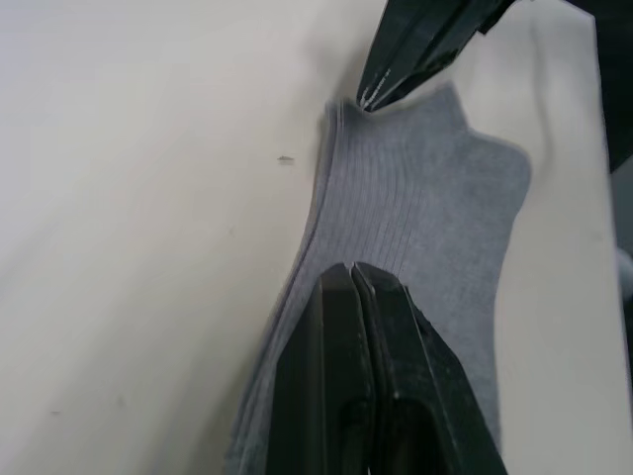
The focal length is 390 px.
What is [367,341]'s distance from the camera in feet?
0.214

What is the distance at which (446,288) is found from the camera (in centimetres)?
12.8

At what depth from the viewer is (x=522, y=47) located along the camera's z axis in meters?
0.289

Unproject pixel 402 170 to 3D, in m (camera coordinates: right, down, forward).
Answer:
(0.033, -0.025, 0.150)

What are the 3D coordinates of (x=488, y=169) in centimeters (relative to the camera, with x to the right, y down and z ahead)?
(8.0, -3.1, 18.1)

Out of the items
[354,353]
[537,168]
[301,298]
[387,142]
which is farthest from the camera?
[537,168]

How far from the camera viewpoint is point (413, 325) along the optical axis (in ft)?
0.224

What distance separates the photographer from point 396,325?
0.220 ft

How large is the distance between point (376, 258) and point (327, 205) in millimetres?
25

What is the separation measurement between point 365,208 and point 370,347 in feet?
0.253

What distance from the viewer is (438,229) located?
140 mm

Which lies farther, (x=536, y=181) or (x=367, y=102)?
(x=536, y=181)

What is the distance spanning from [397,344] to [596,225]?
7.29 inches

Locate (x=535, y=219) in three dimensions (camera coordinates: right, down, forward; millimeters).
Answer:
(105, -8, 184)

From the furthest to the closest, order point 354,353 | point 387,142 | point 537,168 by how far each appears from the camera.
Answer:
point 537,168, point 387,142, point 354,353

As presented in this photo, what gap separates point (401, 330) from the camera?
66 mm

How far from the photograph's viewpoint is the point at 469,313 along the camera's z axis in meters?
0.128

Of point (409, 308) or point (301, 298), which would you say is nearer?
point (409, 308)

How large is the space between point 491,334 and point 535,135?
15.3cm

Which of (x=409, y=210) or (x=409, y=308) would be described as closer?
(x=409, y=308)

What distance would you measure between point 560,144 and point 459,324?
0.166m

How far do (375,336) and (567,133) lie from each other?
0.238 metres

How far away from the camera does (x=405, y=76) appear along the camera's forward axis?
13.0cm
